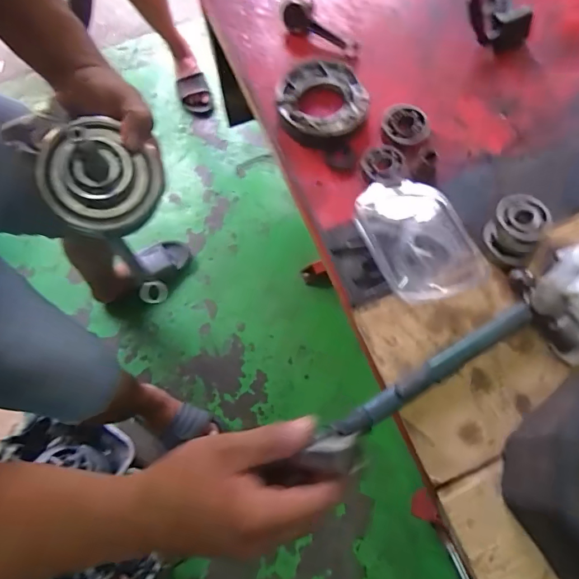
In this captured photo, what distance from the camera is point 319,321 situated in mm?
1177

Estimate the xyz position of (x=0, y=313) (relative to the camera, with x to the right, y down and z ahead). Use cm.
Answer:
(-38.6, 3.2, 57.9)

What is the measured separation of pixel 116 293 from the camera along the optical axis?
3.831 ft

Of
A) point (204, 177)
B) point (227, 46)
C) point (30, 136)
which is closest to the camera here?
point (30, 136)

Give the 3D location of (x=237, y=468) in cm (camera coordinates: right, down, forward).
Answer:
(-3.6, 12.2, 30.0)

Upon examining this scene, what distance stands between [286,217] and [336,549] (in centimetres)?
86.6

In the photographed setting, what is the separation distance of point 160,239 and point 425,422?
1020 millimetres

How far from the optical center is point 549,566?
0.413 m

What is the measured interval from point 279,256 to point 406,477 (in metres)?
0.647

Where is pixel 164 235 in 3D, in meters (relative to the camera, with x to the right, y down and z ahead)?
(-0.368, -0.158, 1.286)

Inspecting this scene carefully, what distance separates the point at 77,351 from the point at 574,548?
2.046 feet

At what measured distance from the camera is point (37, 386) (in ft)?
1.982

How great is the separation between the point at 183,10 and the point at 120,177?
6.140 ft

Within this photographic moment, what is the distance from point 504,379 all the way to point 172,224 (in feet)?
3.445

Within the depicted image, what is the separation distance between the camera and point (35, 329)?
0.612 meters

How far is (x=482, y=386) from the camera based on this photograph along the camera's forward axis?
46.8cm

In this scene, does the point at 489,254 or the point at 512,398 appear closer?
the point at 512,398

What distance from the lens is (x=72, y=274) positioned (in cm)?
126.6

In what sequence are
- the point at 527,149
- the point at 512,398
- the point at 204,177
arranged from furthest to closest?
the point at 204,177 > the point at 527,149 > the point at 512,398

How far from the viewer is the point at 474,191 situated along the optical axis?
0.557 metres

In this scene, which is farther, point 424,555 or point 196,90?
point 196,90

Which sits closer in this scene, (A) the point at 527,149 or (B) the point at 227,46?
(A) the point at 527,149

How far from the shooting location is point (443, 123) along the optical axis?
582 millimetres
